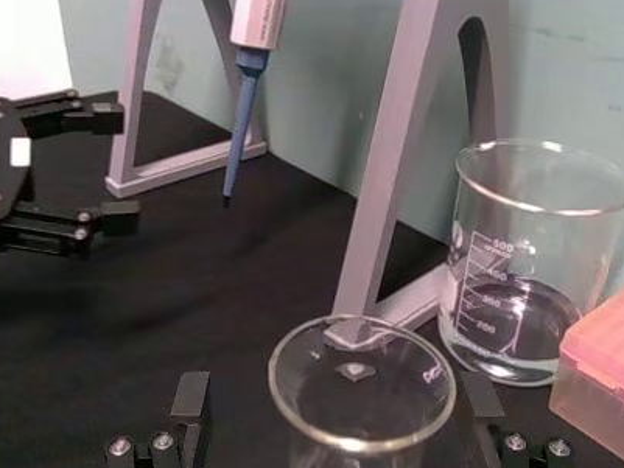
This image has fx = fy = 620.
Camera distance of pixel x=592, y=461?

312 mm

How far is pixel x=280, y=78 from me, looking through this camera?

584 mm

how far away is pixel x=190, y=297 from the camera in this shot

415 mm

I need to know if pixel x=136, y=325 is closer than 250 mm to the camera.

no

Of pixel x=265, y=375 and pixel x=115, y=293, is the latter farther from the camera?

yes

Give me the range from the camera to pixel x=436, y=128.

461 mm

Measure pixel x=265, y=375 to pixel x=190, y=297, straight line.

88 mm

